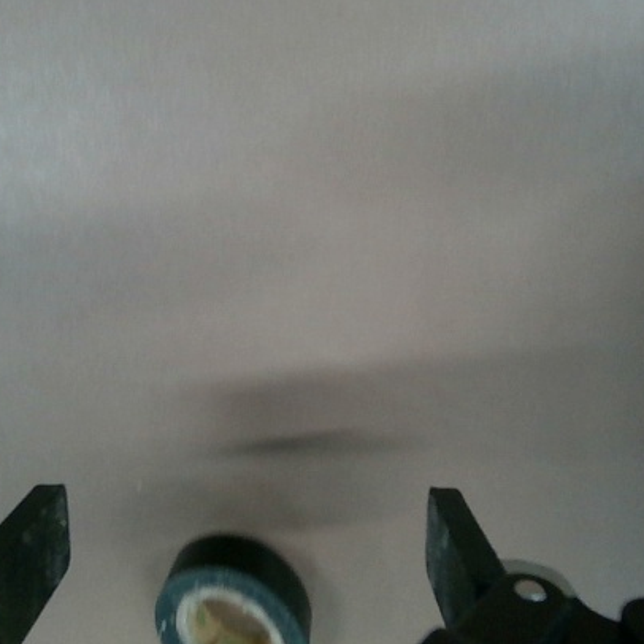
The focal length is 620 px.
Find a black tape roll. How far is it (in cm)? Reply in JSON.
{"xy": [233, 609], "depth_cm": 20.2}
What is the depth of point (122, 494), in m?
0.206
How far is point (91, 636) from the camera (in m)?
0.224
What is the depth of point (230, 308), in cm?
18.5
